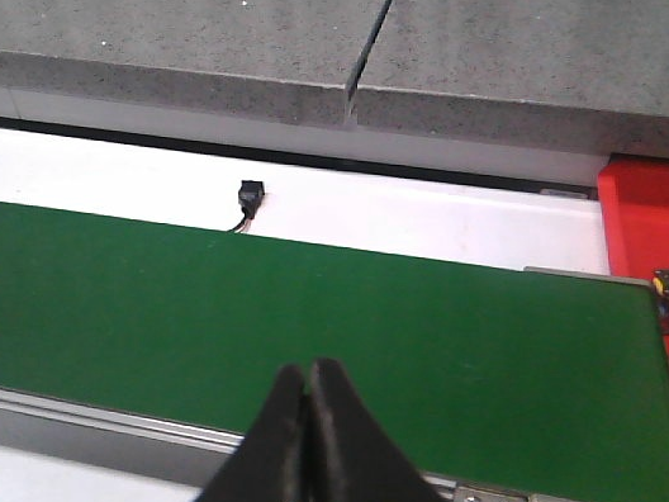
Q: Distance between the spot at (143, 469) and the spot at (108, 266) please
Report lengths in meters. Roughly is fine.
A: 0.13
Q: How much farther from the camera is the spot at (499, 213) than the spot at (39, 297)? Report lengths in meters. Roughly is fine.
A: 0.16
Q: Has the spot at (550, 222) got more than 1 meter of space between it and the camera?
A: no
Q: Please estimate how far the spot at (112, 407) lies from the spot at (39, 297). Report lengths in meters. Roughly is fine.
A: 0.10
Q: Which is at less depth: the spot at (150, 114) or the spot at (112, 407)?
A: spot at (112, 407)
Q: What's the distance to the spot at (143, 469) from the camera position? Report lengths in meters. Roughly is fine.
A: 0.37
